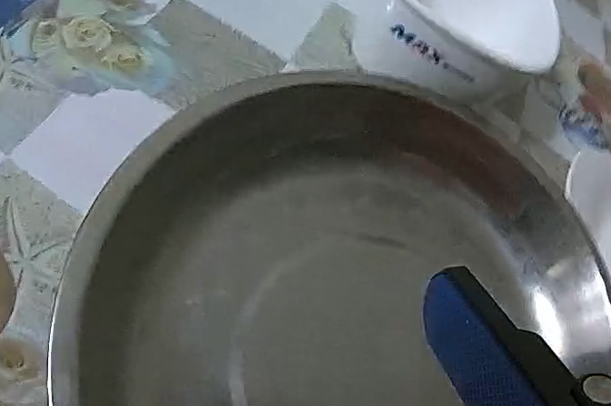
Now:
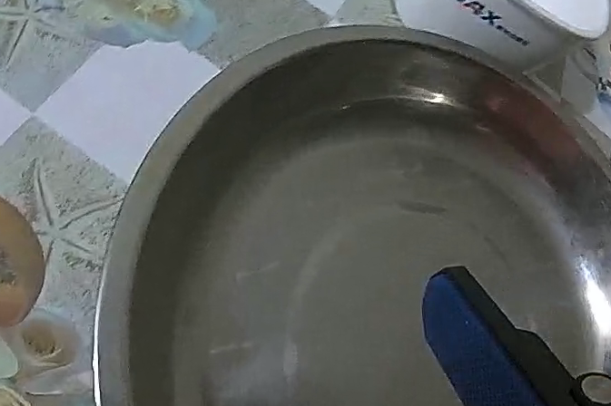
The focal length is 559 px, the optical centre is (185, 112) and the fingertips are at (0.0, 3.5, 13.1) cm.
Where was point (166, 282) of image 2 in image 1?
[118, 306]
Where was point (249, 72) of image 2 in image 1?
[198, 117]
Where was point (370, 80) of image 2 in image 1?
[318, 121]
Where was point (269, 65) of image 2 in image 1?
[217, 110]
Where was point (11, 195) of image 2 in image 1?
out of view
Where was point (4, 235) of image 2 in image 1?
out of view
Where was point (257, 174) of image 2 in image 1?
[208, 209]
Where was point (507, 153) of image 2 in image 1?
[456, 185]
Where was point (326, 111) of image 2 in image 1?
[274, 150]
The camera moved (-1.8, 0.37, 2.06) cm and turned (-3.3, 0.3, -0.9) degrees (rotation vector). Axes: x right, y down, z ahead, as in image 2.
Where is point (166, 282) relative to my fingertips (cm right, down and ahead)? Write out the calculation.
In image 1: (118, 306)
Lens distortion: too large to triangulate
Depth ≈ 15.7 cm
Right of the camera = (x − centre x) × depth ÷ focal length = (166 − 185) × 15.7 ÷ 559 = -0.5 cm
Down from the camera = (y − centre y) × depth ÷ focal length = (282 − 112) × 15.7 ÷ 559 = 4.8 cm
From the fingertips = (right, down, depth) − fingertips = (-0.5, 4.8, 15.7) − (0.0, 3.5, 13.1) = (-0.5, 1.3, 2.6) cm
Between the fingers? no
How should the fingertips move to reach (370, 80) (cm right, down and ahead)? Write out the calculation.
In image 1: (318, 121)
Lens distortion: too large to triangulate
Depth ≈ 20.9 cm
Right of the camera ≈ 7.2 cm
Down from the camera ≈ -1.2 cm
From the fingertips = (right, down, depth) − fingertips = (7.2, -1.2, 20.9) − (0.0, 3.5, 13.1) = (7.2, -4.7, 7.8) cm
Between the fingers? no
